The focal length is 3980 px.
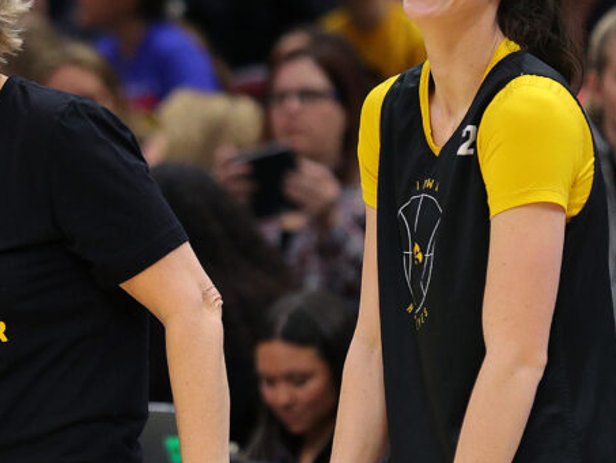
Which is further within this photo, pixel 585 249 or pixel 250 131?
pixel 250 131

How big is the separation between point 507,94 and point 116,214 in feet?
2.26

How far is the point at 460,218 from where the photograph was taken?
19.4 feet

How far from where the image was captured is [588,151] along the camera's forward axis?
5.93 metres

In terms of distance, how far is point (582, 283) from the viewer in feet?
19.4

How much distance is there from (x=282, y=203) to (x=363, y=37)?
3063 mm

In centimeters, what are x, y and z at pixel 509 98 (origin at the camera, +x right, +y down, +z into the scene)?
(29, -19, 584)

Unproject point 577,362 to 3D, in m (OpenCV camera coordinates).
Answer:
(0.40, 0.19, 5.89)

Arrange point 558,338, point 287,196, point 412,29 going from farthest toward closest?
point 412,29
point 287,196
point 558,338

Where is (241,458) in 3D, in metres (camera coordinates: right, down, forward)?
(-0.18, 0.61, 10.69)

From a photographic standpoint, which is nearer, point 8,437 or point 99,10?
point 8,437

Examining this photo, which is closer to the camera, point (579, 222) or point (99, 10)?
point (579, 222)

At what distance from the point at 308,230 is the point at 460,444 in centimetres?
746

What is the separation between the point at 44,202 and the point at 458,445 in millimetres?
872

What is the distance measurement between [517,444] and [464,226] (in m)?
0.36

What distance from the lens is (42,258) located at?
6.23 m

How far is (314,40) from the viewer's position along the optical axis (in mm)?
14630

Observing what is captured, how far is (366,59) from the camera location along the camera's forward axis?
16.6 m

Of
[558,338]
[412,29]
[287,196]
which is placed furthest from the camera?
[412,29]

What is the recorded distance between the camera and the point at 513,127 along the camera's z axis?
5.79 m

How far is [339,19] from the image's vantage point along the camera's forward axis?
17.1m

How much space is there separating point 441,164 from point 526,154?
0.87ft

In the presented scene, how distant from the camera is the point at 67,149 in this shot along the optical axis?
20.4 ft
